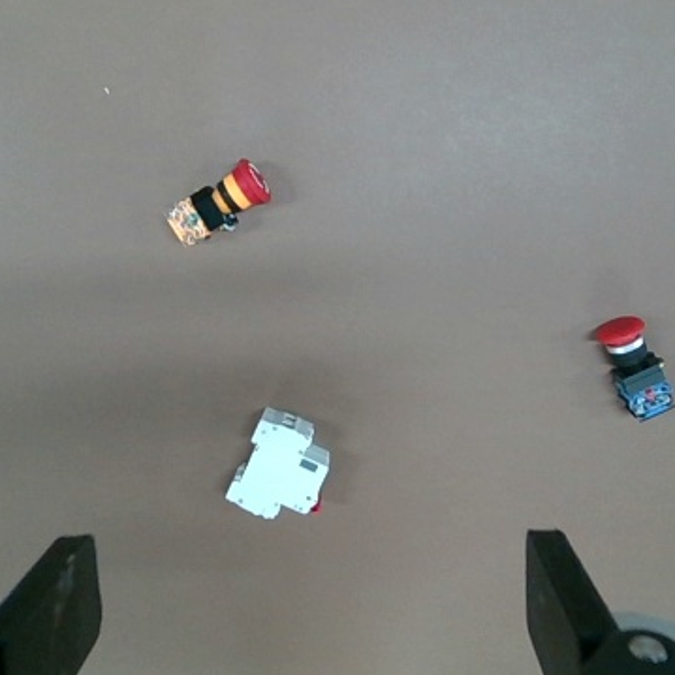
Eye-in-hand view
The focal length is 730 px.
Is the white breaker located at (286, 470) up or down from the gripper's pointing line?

Down

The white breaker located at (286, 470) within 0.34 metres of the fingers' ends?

Nope

